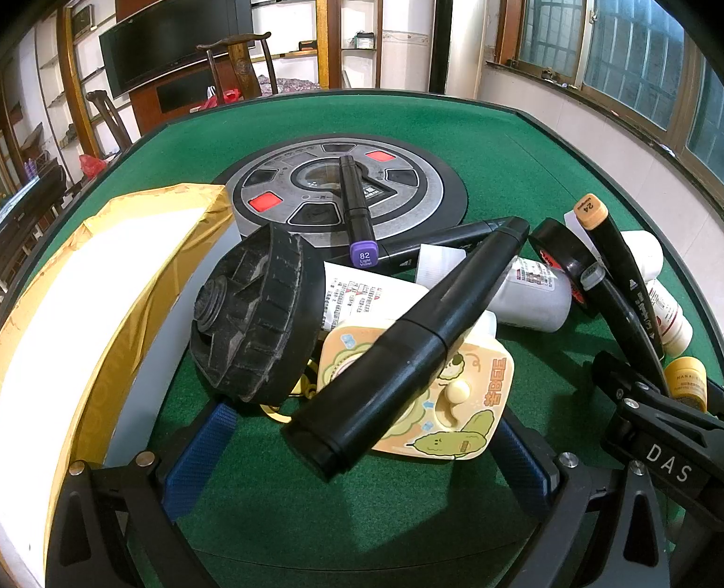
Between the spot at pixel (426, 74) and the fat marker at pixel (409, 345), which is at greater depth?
spot at pixel (426, 74)

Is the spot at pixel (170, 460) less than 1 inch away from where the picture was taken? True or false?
false

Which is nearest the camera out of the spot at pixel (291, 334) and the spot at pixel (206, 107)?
spot at pixel (291, 334)

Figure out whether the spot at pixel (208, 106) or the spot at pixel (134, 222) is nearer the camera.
spot at pixel (134, 222)

